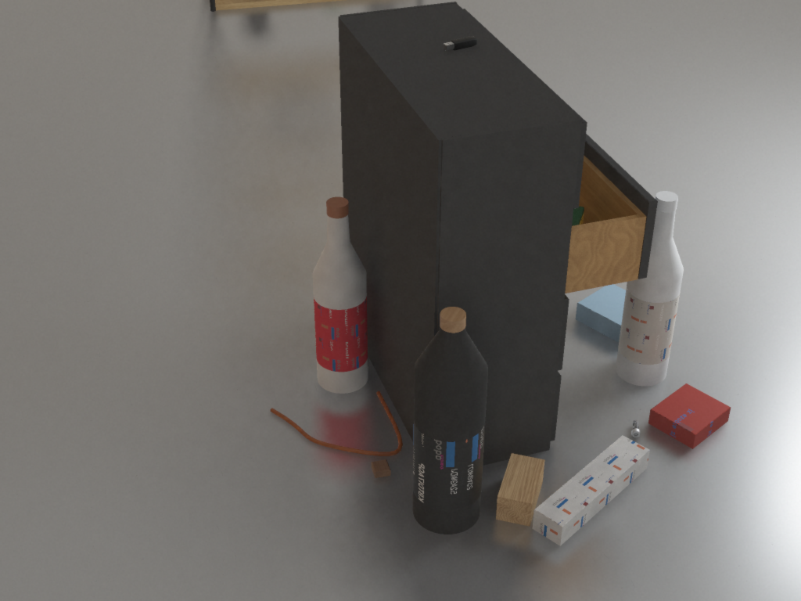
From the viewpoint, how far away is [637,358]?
171.3 centimetres

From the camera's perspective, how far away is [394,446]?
63.94 inches

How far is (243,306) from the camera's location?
1.907m

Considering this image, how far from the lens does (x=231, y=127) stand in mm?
2455

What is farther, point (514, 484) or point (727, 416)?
point (727, 416)

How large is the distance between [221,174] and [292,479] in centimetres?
89.0

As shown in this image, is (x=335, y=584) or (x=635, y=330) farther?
(x=635, y=330)

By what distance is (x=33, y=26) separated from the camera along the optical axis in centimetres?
293.1

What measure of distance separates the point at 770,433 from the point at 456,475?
504mm

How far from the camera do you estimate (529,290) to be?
57.11 inches

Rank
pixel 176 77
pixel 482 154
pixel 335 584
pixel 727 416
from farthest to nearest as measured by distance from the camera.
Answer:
pixel 176 77
pixel 727 416
pixel 335 584
pixel 482 154

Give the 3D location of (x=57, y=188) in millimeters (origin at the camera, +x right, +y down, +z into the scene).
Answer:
(-656, -213, 2233)

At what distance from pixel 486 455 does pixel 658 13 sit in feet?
5.926

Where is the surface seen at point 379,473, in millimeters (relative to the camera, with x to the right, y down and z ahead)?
(-28, 232, 1566)

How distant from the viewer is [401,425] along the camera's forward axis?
1.662 m

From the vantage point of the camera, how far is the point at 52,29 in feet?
9.560

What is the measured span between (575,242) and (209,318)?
687 millimetres
